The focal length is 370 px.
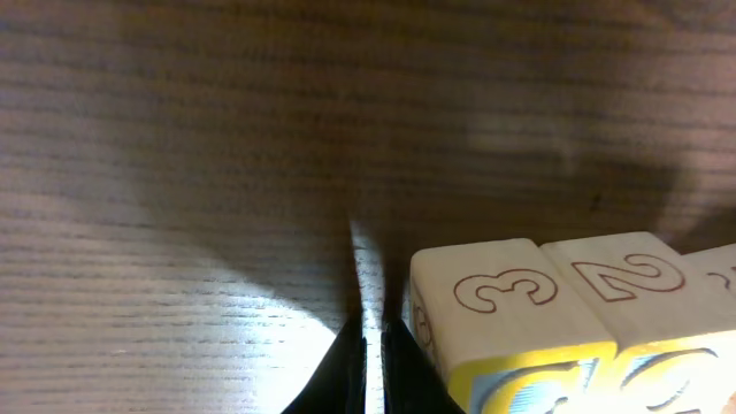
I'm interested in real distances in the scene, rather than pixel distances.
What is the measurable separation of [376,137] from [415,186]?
1.3 centimetres

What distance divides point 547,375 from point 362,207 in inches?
1.74

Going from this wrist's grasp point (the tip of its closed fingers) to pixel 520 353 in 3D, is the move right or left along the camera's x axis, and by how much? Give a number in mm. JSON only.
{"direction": "right", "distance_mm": 24}

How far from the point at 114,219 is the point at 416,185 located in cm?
5.9

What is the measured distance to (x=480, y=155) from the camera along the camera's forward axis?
74 millimetres

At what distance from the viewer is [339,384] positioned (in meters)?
0.066

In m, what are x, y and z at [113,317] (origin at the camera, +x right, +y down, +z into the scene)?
(-0.058, 0.025, 0.083)

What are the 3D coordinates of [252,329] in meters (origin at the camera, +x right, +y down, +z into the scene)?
(-0.029, 0.029, 0.090)

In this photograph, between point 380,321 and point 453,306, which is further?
point 380,321

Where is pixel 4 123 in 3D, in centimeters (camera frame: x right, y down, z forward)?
(-6.0, -1.4, 6.1)

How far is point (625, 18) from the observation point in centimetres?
6.5

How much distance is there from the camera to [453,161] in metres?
0.074

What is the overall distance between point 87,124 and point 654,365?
4.13 inches

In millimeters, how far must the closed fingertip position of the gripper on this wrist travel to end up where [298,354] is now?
18

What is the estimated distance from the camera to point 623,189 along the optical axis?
83 mm

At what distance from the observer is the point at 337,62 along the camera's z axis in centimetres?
6.3

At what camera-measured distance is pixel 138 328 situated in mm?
86

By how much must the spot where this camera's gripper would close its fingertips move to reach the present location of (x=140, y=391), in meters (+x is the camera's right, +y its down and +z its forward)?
(-0.059, 0.014, 0.001)

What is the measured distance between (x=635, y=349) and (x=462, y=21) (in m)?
0.061

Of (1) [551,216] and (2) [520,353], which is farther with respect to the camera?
(1) [551,216]

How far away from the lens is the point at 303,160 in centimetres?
7.0

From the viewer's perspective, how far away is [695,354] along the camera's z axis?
0.207 feet
